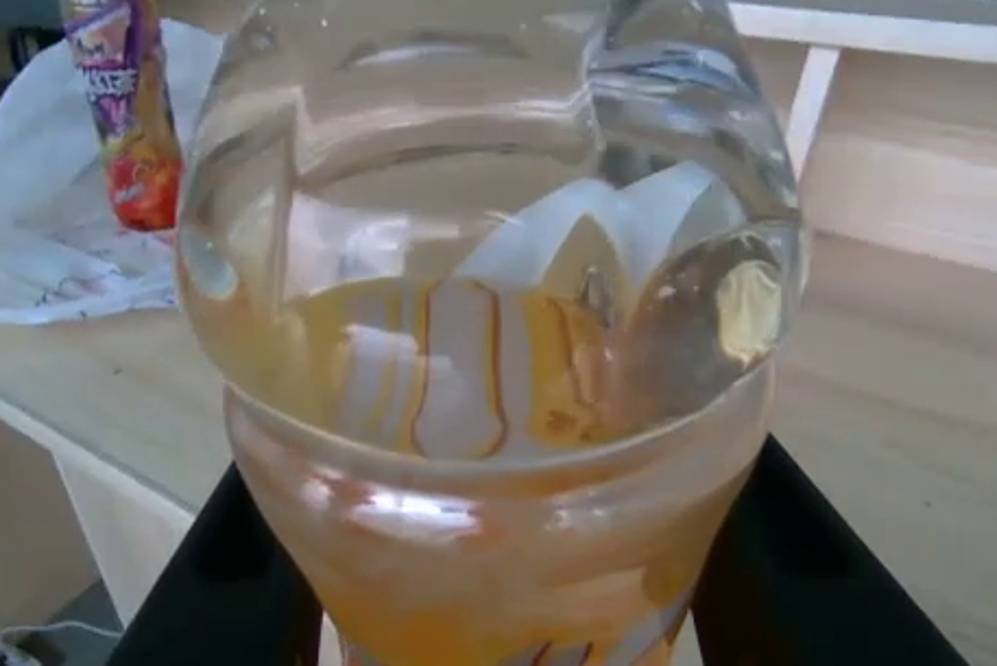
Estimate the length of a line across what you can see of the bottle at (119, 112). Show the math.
Real span: about 5.6 cm
Opposite edges: (92, 117), (168, 105)
Span in the image = sqrt((168 - 92)^2 + (117 - 105)^2) = 77 px
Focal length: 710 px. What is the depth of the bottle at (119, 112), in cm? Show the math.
Depth = focal length * real span / span in the image = 710 * 5.6 / 77 = 51.6 cm
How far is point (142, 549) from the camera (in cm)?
39.4
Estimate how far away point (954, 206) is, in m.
0.52
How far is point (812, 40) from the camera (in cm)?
44.5
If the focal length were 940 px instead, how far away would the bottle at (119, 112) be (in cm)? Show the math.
Depth = focal length * real span / span in the image = 940 * 5.6 / 77 = 68.4 cm
